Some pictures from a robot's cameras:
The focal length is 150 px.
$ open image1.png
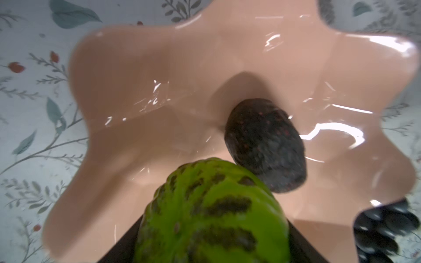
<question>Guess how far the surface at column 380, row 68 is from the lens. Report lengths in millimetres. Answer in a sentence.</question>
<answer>Along the camera's viewing axis, the surface at column 380, row 68 is 99 mm out.</answer>
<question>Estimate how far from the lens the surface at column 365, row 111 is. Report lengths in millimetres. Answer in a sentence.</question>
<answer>Seen from the camera, the surface at column 365, row 111 lies at a depth of 116 mm.</answer>
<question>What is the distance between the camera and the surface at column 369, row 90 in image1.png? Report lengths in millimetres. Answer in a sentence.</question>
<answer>The distance between the lens and the surface at column 369, row 90 in image1.png is 109 mm.</answer>
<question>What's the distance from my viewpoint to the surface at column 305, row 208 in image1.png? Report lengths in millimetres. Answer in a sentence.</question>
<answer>Relative to the camera, the surface at column 305, row 208 in image1.png sits at a depth of 148 mm.</answer>
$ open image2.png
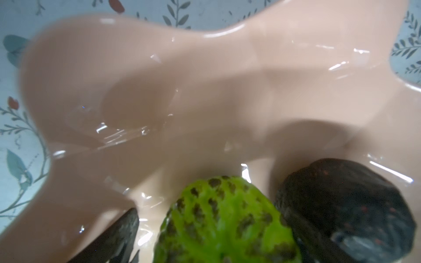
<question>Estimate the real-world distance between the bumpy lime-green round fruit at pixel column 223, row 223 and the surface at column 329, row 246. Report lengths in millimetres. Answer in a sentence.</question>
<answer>The 3D distance between the bumpy lime-green round fruit at pixel column 223, row 223 and the surface at column 329, row 246 comes to 47 mm.</answer>
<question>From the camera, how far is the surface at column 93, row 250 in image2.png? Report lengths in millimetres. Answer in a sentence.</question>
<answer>From where the picture was taken, the surface at column 93, row 250 in image2.png is about 63 mm away.</answer>
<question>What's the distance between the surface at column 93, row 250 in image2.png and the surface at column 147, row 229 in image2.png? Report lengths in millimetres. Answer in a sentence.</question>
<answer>The vector from the surface at column 93, row 250 in image2.png to the surface at column 147, row 229 in image2.png has a length of 72 mm.</answer>
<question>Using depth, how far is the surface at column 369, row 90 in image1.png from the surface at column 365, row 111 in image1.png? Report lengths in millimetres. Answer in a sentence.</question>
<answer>The surface at column 369, row 90 in image1.png and the surface at column 365, row 111 in image1.png sit about 16 mm from each other.</answer>
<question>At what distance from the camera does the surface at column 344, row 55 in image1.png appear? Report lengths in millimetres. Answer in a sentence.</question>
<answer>From the lens, the surface at column 344, row 55 in image1.png is about 101 mm away.</answer>
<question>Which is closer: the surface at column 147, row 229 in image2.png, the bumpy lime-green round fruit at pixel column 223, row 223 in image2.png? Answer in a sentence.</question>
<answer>Looking at the surface at column 147, row 229 in image2.png and the bumpy lime-green round fruit at pixel column 223, row 223 in image2.png, what sits nearer the lens is the bumpy lime-green round fruit at pixel column 223, row 223 in image2.png.</answer>
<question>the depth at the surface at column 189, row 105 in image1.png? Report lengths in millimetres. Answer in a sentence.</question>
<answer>Measured from the camera, the surface at column 189, row 105 in image1.png is 111 mm away.</answer>
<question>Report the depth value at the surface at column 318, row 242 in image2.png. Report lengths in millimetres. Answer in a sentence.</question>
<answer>Measured from the camera, the surface at column 318, row 242 in image2.png is 67 mm away.</answer>
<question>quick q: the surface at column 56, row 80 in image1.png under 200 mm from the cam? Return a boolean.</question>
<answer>true</answer>
